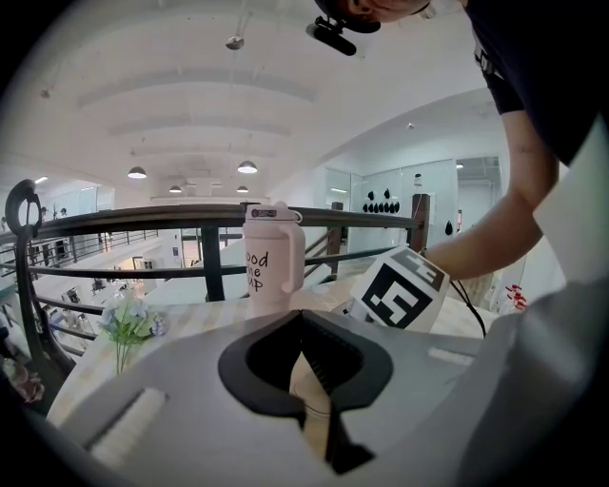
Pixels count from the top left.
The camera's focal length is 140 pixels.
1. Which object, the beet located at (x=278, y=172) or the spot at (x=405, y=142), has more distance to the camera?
not found
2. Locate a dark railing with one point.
(x=190, y=221)
